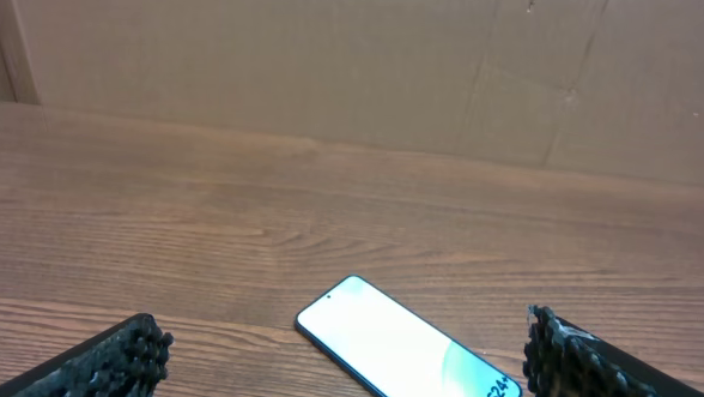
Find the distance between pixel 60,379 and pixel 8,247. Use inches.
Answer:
14.7
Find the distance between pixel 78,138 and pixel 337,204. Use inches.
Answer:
15.0
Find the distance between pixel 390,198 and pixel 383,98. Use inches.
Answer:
7.2
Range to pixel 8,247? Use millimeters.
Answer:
338
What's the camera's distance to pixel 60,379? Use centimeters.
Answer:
6.4
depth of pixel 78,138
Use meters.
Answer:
0.533
